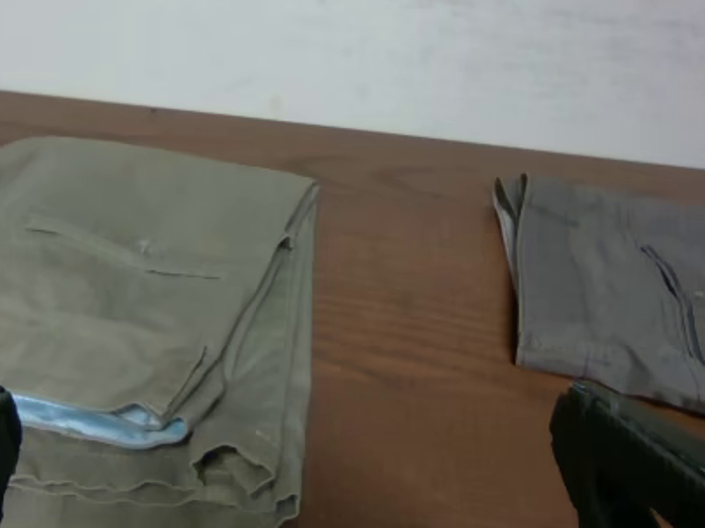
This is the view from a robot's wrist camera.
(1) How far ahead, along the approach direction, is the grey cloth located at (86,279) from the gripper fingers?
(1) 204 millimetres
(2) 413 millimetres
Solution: (1) 204 millimetres
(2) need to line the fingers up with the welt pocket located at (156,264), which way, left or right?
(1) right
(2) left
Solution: (2) left
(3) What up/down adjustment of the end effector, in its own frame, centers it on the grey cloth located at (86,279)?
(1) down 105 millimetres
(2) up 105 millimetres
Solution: (1) down 105 millimetres
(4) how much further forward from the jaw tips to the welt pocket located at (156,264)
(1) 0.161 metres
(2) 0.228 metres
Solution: (2) 0.228 metres
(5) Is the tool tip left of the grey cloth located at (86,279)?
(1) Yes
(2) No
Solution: (2) No
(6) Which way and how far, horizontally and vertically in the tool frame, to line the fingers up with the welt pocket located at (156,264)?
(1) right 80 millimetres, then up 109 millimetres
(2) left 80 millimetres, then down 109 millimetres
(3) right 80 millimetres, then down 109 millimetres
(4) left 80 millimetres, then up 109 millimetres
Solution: (2) left 80 millimetres, then down 109 millimetres
